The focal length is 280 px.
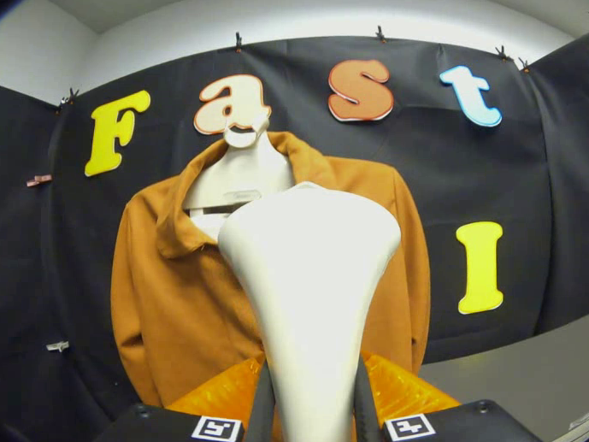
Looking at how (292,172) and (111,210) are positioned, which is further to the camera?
(111,210)

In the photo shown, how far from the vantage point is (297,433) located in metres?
0.090

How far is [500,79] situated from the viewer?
726 millimetres

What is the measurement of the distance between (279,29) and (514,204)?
1126 mm

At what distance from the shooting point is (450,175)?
0.727m

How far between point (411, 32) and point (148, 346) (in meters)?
1.344

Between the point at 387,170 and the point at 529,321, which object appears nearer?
the point at 387,170

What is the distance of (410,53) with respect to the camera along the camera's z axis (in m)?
0.758

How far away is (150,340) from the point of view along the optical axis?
0.967 ft

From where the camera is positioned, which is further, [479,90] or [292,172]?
[479,90]

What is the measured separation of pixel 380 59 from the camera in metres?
0.760

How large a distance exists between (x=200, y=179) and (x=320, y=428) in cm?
32.2

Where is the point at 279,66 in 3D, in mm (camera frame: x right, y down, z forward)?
(-57, -572, 774)

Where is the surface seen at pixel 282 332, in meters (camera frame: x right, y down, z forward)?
(-0.006, 0.054, 0.110)

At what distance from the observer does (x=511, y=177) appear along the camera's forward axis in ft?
2.327

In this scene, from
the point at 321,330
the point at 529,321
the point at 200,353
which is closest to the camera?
the point at 321,330

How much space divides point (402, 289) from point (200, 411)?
260mm

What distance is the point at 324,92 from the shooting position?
0.763 metres

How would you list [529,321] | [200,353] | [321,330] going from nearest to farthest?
[321,330] → [200,353] → [529,321]

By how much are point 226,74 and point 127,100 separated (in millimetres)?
385

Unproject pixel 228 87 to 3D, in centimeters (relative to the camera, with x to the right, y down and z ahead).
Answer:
(-21.1, -47.5, 76.5)

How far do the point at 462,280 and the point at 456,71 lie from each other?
2.719 ft

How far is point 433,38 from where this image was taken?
795 mm
